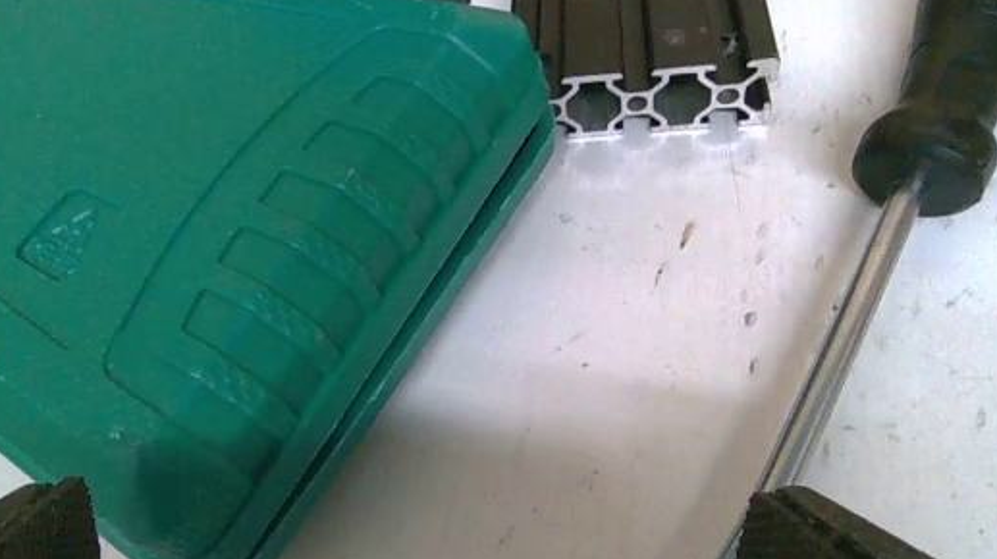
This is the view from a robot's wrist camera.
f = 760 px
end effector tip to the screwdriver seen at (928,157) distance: 11.8 centimeters
